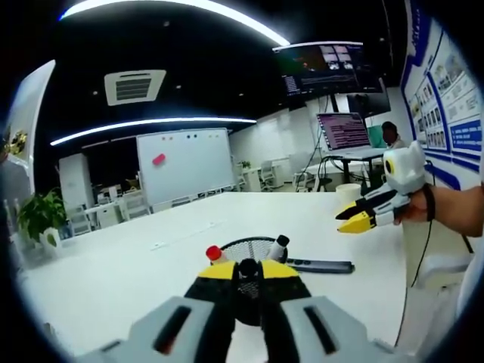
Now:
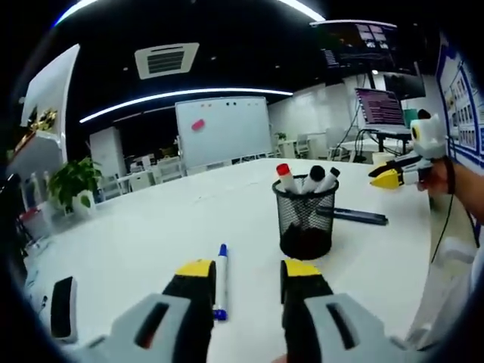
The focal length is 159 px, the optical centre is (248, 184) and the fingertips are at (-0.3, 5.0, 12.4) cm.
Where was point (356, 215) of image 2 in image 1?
[317, 267]
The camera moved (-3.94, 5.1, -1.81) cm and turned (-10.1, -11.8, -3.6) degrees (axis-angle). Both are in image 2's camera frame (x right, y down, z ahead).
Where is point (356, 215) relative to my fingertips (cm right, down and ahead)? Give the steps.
In image 1: (317, 267)
Lens distortion: too large to triangulate
Estimated depth ~ 23.6 cm
Right of the camera ~ 19.6 cm
Down from the camera ~ 5.8 cm
Offset = (right, down, depth) - fingertips = (19.6, 5.8, 23.6) - (-0.3, 5.0, 12.4) = (19.9, 0.8, 11.2) cm
Would the fingertips close on that exact spot? no
